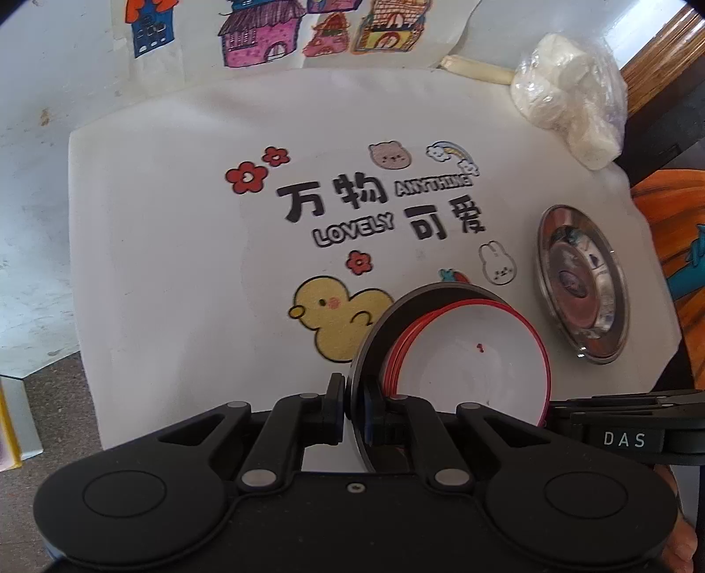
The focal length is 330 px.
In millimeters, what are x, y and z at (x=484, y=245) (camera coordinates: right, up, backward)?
(113, 51, -271)

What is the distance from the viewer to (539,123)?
36.2 cm

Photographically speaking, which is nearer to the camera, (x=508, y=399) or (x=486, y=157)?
(x=508, y=399)

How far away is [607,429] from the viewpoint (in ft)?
0.342

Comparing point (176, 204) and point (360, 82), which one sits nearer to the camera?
point (176, 204)

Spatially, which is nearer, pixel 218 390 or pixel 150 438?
pixel 150 438

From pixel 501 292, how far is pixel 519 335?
12.1 centimetres

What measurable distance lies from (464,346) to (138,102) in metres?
0.332

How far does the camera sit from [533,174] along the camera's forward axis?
0.330 meters

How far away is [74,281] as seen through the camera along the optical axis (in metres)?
0.168

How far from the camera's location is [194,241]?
201mm

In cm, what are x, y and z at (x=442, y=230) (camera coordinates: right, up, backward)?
(7.2, 6.1, -26.1)

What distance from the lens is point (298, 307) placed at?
8.28 inches

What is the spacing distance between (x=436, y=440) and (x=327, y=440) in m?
0.039

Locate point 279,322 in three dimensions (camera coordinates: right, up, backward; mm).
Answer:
(-48, -12, -204)

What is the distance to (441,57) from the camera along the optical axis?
12.57 inches

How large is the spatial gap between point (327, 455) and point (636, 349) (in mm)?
409

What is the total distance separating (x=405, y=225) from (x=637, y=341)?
361mm

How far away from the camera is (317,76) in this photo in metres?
0.274

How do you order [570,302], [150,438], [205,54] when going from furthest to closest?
1. [570,302]
2. [205,54]
3. [150,438]

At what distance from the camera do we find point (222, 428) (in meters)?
0.077

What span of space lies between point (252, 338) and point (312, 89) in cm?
24.0

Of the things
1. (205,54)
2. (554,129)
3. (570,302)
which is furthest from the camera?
(554,129)
